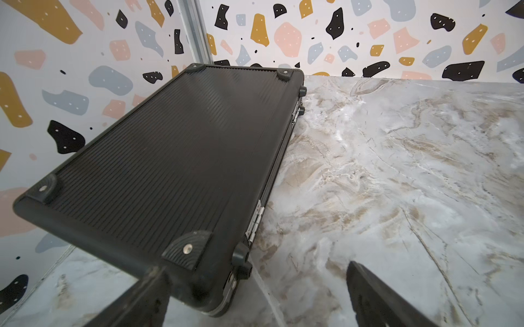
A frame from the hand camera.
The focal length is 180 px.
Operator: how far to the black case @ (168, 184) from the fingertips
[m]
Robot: Measured from the fingertips, the black case is 0.109 metres away.
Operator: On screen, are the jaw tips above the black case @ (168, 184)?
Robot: No.
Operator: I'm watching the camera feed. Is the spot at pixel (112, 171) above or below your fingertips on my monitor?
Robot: In the photo, the spot at pixel (112, 171) is above the fingertips.
